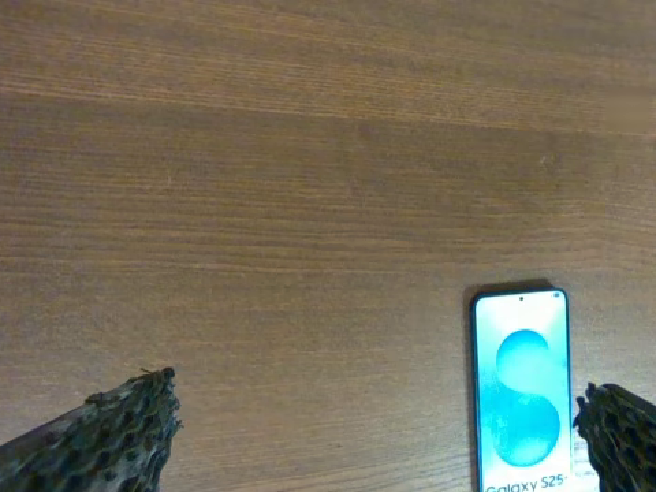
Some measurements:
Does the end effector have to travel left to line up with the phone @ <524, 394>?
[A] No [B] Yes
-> [A]
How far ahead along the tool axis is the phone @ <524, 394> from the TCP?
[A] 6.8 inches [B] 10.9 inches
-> [A]
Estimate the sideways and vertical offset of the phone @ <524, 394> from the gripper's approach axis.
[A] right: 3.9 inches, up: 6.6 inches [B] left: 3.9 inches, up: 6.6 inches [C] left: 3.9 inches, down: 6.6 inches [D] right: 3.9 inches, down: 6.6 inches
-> [D]
